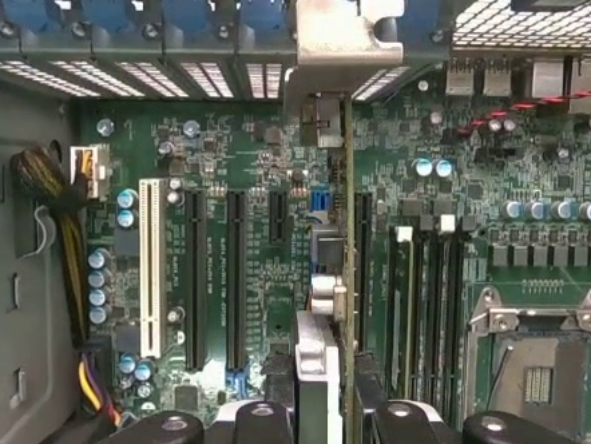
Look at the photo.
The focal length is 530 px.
[request] Estimate how far from the lens the long expansion connectors @ x=234, y=270 is.
a: 26.1 cm
b: 12.2 cm
[reply] a
[request] Estimate how far from the lens the memory sockets @ x=437, y=310 is.
a: 26.8 cm
b: 13.0 cm
[reply] a
[request] Estimate how far from the lens the square processor socket @ x=538, y=371 is.
a: 56.7 cm
b: 117.0 cm
c: 27.5 cm
[reply] c
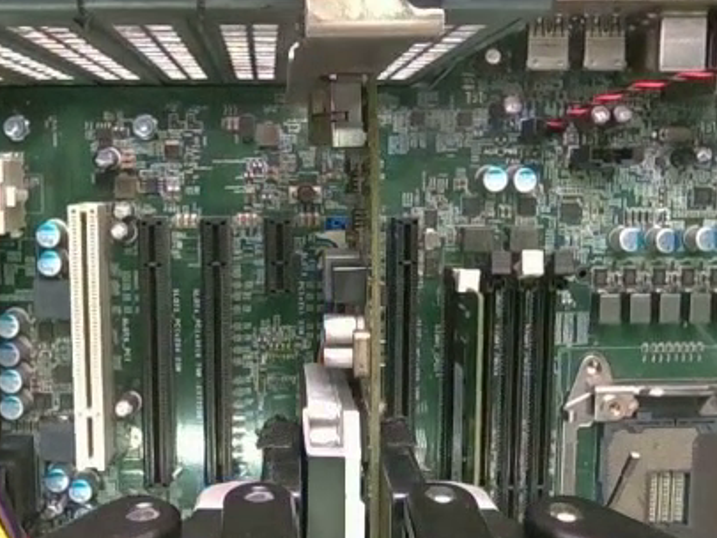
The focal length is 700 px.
[request] Estimate how far from the lens the square processor socket @ x=668, y=462 is.
a: 43.7 cm
b: 25.6 cm
[reply] b
[request] Estimate how far from the lens point x=399, y=391 is.
a: 24.0 cm
b: 43.1 cm
[reply] a
[request] Estimate how far from the lens the green motherboard @ x=245, y=149 is.
a: 4.8 cm
b: 22.5 cm
c: 8.1 cm
d: 13.5 cm
[reply] b
